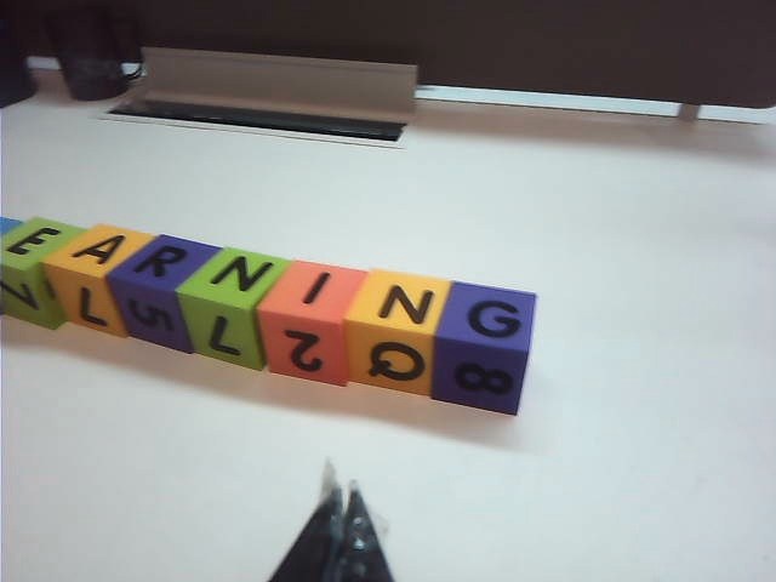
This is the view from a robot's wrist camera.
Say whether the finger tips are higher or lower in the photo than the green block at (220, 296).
lower
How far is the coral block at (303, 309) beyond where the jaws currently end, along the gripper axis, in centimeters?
19.4 centimeters
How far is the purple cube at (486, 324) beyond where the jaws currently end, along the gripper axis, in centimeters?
18.4 centimeters
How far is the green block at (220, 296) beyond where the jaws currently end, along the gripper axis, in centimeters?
20.5 centimeters
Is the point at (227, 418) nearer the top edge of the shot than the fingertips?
yes
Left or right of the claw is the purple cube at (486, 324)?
right
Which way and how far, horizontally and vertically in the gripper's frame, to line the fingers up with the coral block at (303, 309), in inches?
left by 1.8 inches; down by 3.5 inches
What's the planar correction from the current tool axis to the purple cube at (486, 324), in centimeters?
right by 5.5 centimeters; down by 9.1 centimeters
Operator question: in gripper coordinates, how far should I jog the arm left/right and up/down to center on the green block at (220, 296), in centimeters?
left by 9.6 centimeters; down by 8.8 centimeters
